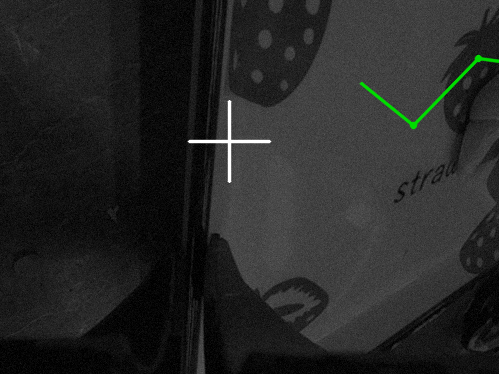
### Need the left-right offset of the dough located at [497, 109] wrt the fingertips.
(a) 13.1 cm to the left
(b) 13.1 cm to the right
(b)

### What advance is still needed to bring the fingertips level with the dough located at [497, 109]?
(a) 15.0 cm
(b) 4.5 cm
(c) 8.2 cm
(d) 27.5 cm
(c)

